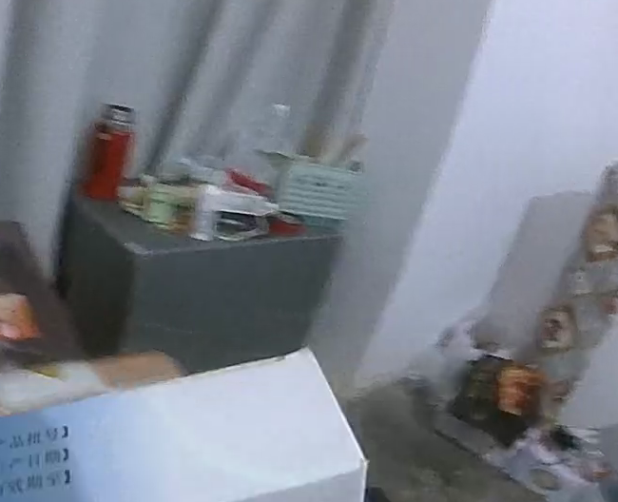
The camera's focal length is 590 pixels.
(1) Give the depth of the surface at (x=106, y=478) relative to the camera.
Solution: 0.3 feet
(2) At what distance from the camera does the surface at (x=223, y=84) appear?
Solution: 4.4 feet
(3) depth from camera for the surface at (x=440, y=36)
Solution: 4.2 feet
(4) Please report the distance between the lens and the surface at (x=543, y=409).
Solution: 4.9 feet
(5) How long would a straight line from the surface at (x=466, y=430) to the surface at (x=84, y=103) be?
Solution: 3.9 feet
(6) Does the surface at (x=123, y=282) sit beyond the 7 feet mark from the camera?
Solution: No
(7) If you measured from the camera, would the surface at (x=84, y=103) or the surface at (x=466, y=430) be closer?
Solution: The surface at (x=84, y=103)
